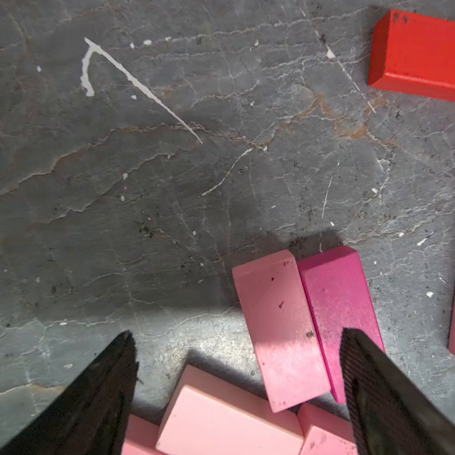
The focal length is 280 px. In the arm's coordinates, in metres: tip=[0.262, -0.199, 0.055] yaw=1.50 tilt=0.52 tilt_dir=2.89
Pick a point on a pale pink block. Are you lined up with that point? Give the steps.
Pale pink block: pixel (268, 278)
Spot straight below the gripper: (231, 308)
Error right in the image ≈ 0.016 m
Error up in the image ≈ 0.016 m
Image right, in the arm's axes = (cos(yaw), sin(yaw)) = (cos(1.50), sin(1.50)) = (0.071, 0.997)
Image up, in the arm's axes = (-sin(yaw), cos(yaw)) = (-0.997, 0.071)
Move = error right × image right + error up × image up = 0.016 × (0.071, 0.997) + 0.016 × (-0.997, 0.071) = (-0.015, 0.017) m
Target = tip + move = (0.262, -0.199) + (-0.015, 0.017) = (0.247, -0.182) m
Distance to move = √((-0.015)² + 0.017²) = 0.023 m
Lined up (within 0.02 m)? 0.023 ≥ 0.02, so no
